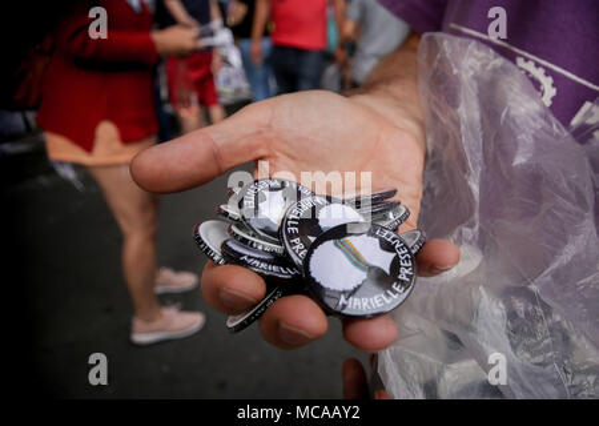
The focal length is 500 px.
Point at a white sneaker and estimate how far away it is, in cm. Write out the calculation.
Location: (167, 326)
Opposite edges: (131, 334), (205, 317)
Span in the image = √((205 - 131)² + (334 - 317)²) = 76 px
True span ≈ 25.0 cm
Distance = focal length × true span / span in the image = 500 × 25.0 / 76 = 164.5 cm
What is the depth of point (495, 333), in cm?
86.5
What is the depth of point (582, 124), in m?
0.98
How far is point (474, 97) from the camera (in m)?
1.04
